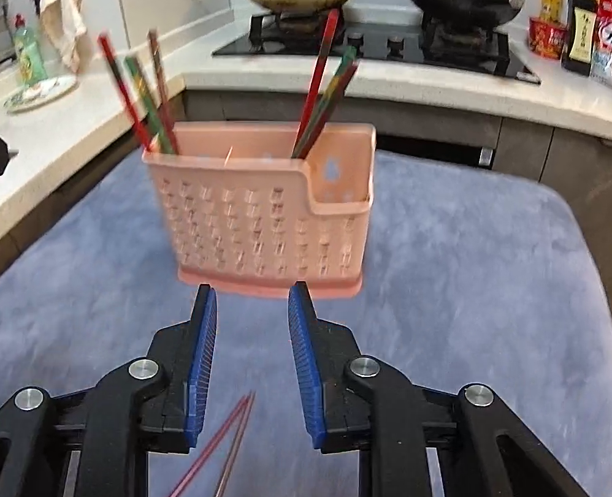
**Question:** When you look at this photo, can you tell me which of the two, point [399, 410] or point [419, 163], is positioned farther away from the camera that took it? Use a full sentence.
**Answer:** Between point [399, 410] and point [419, 163], the object deeper in the scene is point [419, 163].

**Question:** Tell me how far into the scene point [214, 385] sits, measured from the camera. Use a full sentence.
**Answer:** From the lens, point [214, 385] is about 29.6 centimeters away.

**Question:** Let me check the distance from point [478, 101] to point [110, 273]. Use a full sentence.
**Answer:** The segment joining point [478, 101] and point [110, 273] has a length of 66.1 centimeters.

**Question:** Relative to the camera, is point [540, 394] nearer than point [110, 273]? (Y/N)
**Answer:** Y.

**Question:** Which of point [153, 475] and point [478, 101] is at the front, depth-wise? Use a full sentence.
**Answer:** When point [153, 475] and point [478, 101] are compared by distance to the camera, the closer is point [153, 475].

**Question:** Point [540, 394] to point [214, 385], how far? Use a full sentence.
**Answer:** The straight-line distance between point [540, 394] and point [214, 385] is 28.5 centimeters.

**Question:** For the log: distance between point [153, 475] and point [399, 410]? Use a full sentence.
**Answer:** The actual distance between point [153, 475] and point [399, 410] is close to 25.0 centimeters.

